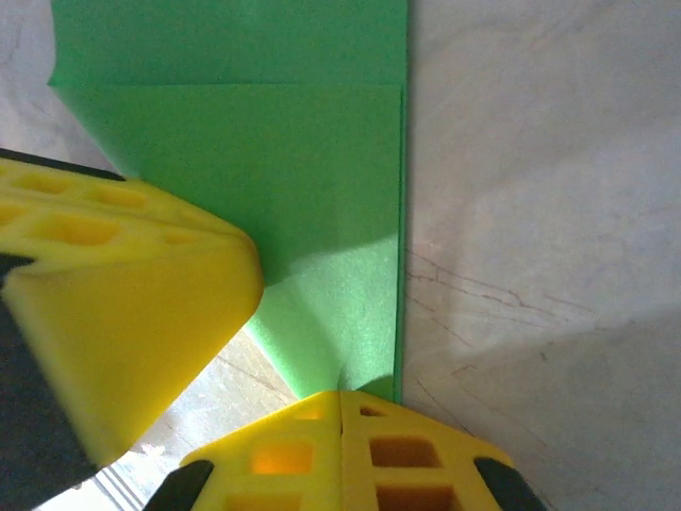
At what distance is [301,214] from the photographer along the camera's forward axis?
77mm

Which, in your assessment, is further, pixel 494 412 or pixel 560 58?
pixel 494 412

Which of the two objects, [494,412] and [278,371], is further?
[278,371]

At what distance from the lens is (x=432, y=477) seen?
0.059 meters

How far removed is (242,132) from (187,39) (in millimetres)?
22

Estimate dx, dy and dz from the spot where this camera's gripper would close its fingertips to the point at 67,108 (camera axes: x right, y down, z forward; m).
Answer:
(-0.077, -0.077, 0.024)

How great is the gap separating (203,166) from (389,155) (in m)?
0.043

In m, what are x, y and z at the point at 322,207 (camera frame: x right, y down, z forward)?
(-0.002, -0.009, 0.074)

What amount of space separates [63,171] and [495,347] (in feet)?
0.292

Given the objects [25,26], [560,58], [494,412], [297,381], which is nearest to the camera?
[560,58]

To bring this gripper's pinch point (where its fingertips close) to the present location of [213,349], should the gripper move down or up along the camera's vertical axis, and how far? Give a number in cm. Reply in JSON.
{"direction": "up", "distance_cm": 1.8}

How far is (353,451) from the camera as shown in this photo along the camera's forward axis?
65 mm

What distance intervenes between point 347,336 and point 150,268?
0.126 feet

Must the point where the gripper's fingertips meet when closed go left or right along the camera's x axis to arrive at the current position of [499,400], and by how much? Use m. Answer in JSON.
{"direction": "right", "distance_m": 0.026}

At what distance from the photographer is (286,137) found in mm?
72

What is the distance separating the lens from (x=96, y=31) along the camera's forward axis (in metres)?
0.097

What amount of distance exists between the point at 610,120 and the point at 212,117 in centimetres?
6.6

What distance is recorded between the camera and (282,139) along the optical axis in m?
0.073

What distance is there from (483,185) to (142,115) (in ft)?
0.251

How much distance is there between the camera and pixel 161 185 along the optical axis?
9.5cm

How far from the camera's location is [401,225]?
0.067 m

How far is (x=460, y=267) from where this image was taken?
6.4cm

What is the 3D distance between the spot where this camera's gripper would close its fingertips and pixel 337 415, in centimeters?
1.6

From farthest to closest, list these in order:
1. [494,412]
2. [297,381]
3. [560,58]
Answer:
[297,381] > [494,412] > [560,58]

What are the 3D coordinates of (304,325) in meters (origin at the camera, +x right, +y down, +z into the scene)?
(-0.006, 0.014, 0.088)

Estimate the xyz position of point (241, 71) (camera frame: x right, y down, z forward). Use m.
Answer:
(-0.017, -0.033, 0.074)
